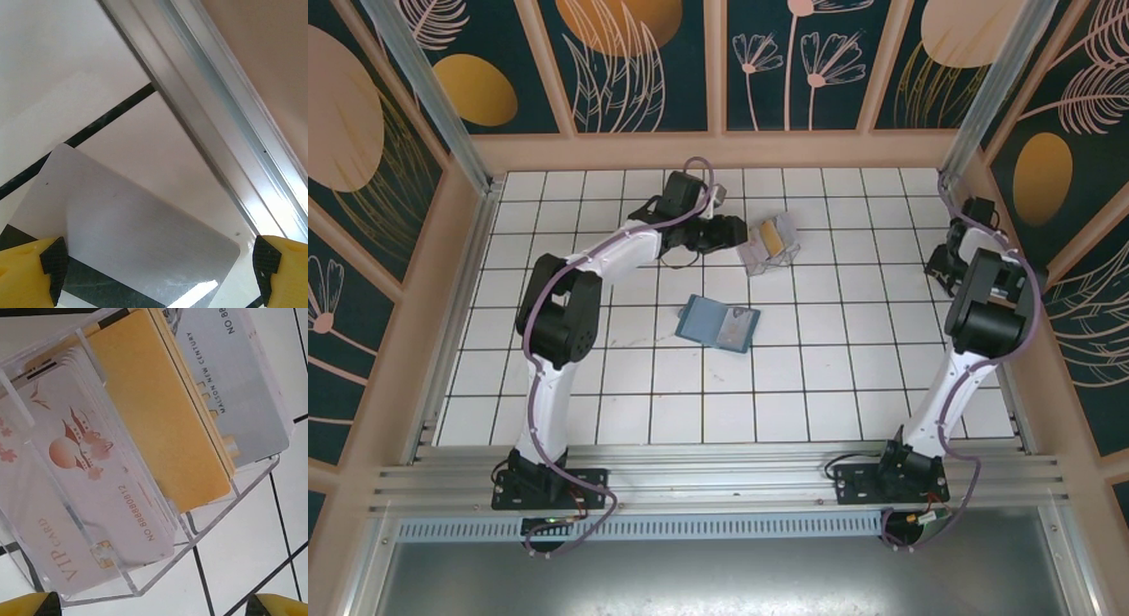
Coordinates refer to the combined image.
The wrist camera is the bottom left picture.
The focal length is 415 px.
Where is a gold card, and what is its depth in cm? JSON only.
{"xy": [160, 407], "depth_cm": 16.6}
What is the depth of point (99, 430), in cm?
15.1
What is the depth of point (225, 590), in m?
0.269
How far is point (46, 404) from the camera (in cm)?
14.9
